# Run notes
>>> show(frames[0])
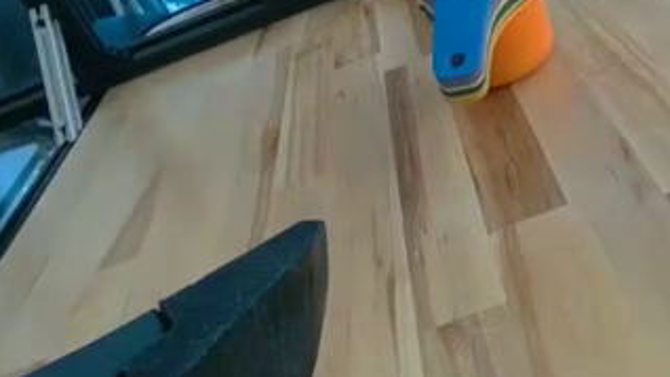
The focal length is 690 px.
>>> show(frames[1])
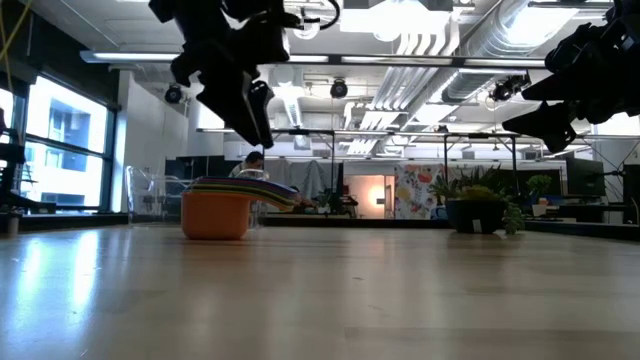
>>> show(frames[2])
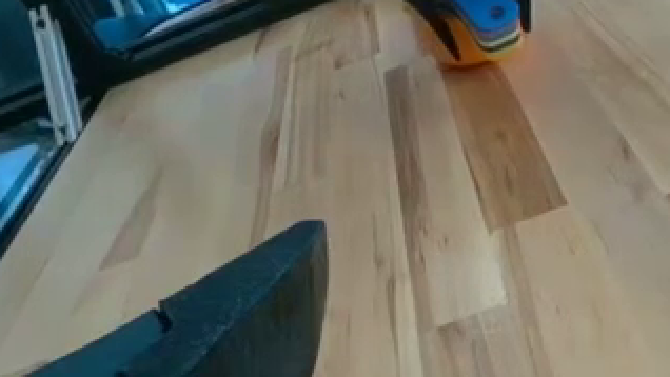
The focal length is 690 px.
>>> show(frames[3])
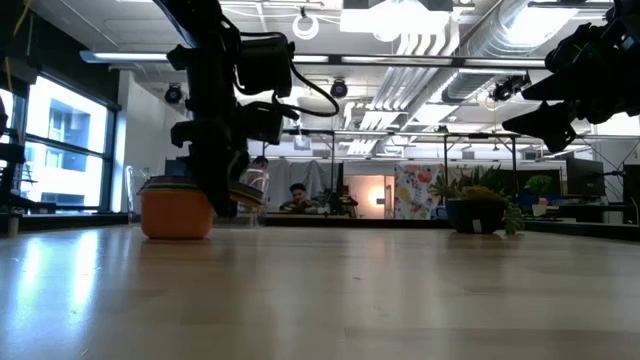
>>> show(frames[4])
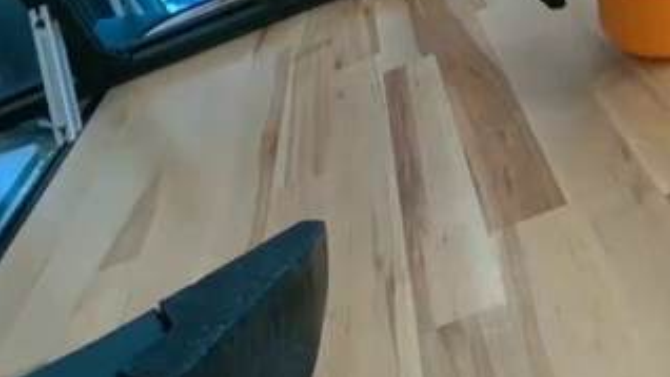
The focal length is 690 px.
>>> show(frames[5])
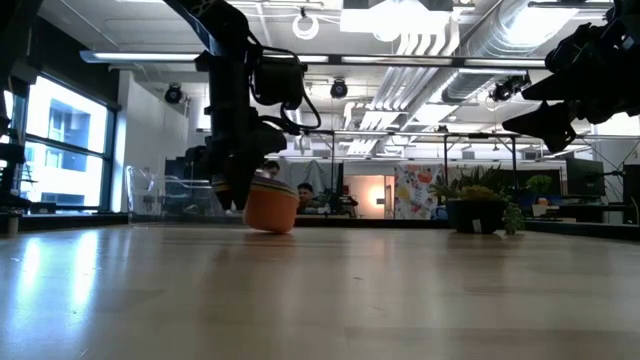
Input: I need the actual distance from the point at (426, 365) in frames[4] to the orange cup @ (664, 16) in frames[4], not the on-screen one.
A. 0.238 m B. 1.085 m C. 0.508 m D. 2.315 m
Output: A
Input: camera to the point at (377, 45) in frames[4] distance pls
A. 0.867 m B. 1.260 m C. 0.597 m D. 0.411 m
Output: C
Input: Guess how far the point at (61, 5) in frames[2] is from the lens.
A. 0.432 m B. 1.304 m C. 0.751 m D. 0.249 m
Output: C
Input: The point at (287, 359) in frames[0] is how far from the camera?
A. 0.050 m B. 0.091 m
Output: B
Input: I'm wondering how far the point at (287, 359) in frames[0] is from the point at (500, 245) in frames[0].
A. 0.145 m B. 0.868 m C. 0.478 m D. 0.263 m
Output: D
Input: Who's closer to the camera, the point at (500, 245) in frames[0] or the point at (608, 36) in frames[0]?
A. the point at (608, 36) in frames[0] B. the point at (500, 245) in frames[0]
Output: B
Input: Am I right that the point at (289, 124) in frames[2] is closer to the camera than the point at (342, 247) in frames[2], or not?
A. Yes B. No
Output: B
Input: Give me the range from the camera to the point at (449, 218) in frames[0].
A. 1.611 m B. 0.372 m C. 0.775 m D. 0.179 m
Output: B
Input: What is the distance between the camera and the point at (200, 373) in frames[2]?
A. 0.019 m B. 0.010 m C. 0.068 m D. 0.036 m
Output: C
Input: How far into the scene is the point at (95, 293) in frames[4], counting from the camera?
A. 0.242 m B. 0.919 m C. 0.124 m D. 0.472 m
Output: D
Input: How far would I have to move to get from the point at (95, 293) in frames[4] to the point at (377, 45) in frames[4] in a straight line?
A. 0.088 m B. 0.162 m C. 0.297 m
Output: C
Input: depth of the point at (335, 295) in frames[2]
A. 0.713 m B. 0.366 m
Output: B
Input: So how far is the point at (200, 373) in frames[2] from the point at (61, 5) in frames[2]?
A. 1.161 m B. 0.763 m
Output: B
